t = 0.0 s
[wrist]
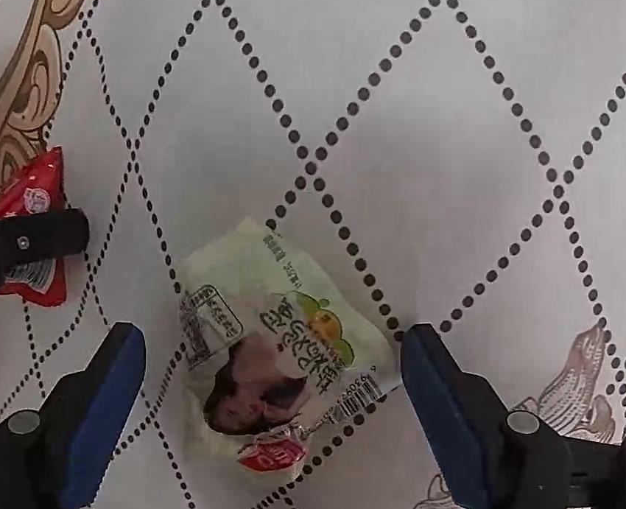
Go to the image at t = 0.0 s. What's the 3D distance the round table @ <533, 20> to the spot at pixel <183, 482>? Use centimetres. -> 19.2 cm
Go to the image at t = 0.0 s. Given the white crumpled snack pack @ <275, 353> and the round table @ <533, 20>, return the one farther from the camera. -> The white crumpled snack pack
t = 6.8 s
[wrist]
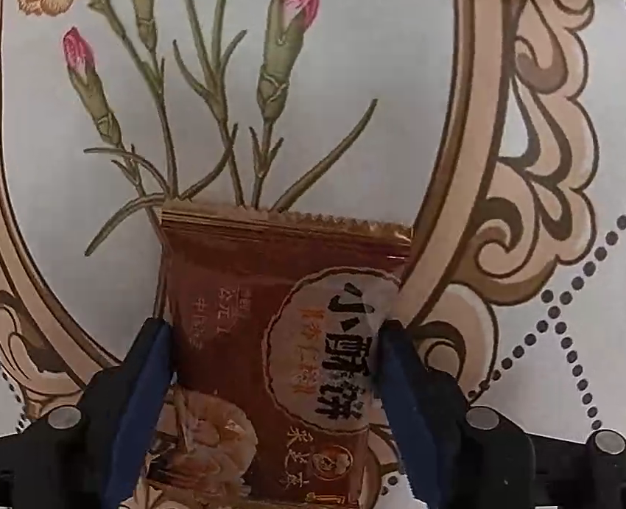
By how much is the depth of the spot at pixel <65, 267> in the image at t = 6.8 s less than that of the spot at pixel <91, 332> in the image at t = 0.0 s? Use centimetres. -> 2.4 cm
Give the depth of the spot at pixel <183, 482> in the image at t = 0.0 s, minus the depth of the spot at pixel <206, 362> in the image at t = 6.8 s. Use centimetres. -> 4.9 cm
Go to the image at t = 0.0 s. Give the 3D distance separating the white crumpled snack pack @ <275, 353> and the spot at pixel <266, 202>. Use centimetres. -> 4.4 cm
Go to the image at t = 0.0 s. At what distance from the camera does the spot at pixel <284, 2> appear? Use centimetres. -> 11.4 cm
